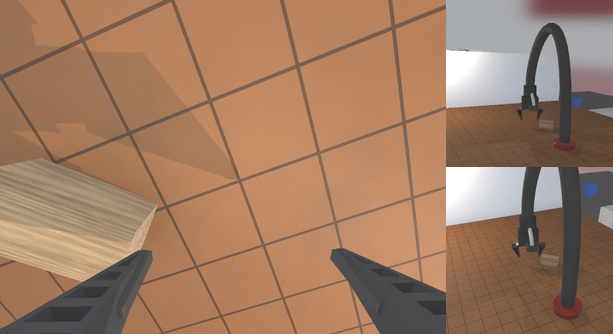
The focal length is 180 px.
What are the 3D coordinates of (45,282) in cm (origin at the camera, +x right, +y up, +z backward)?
(-11.7, -7.6, -11.6)

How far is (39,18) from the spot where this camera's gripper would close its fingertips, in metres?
0.137

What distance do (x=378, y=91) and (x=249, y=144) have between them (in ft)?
0.228

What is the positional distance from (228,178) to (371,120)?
0.081 meters

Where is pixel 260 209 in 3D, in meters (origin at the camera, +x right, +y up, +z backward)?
(0.022, -0.025, -0.104)

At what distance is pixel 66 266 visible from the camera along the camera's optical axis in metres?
0.077

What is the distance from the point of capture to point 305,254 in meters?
0.112

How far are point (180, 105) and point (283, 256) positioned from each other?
109 mm

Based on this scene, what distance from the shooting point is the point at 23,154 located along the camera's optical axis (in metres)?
0.095

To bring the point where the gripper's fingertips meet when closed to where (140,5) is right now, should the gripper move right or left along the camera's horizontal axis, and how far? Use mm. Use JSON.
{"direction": "left", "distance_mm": 45}

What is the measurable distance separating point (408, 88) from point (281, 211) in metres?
0.089

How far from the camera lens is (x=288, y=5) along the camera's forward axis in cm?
7.9

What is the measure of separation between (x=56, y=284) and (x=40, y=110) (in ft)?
0.367

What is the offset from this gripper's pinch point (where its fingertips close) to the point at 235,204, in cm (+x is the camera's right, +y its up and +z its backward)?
(0.0, 1.3, -3.2)

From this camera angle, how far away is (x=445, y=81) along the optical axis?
8.7 cm

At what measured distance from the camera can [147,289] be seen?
0.118 m

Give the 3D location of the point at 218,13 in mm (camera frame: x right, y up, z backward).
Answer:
(-2, 70, -79)

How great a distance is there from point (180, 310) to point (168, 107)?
0.135 meters

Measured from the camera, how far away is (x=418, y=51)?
84mm

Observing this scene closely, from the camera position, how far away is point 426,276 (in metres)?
0.117

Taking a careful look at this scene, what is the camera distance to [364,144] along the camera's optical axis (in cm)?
9.5
